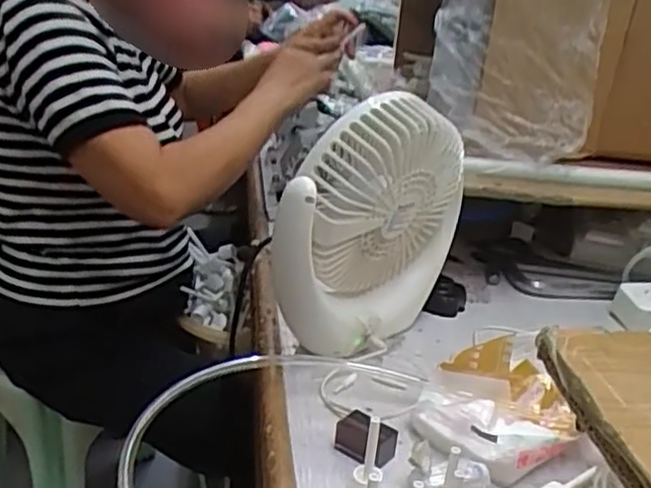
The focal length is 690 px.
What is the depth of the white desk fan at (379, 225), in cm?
58.8
